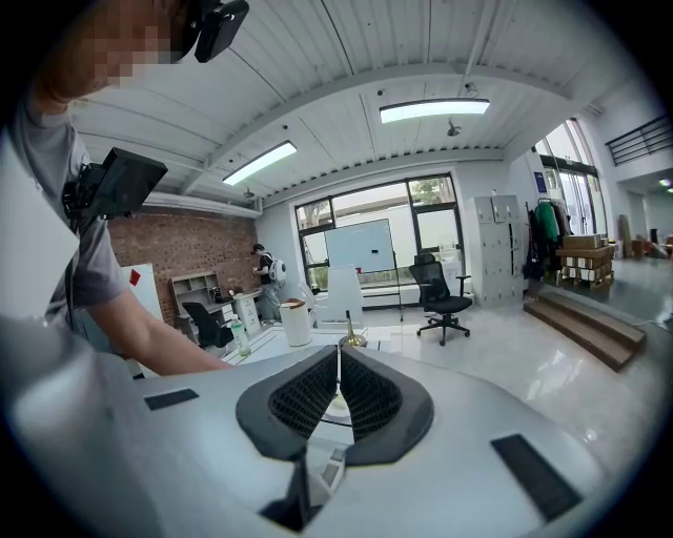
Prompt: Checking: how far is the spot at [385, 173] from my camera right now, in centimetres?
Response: 281.4

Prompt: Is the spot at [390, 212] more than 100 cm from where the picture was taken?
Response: Yep

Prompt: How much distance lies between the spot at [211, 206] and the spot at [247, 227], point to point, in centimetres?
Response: 123.9

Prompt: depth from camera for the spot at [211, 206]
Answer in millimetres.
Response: 2385

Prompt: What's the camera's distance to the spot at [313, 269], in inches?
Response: 155.4

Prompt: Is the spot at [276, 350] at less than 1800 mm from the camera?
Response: Yep

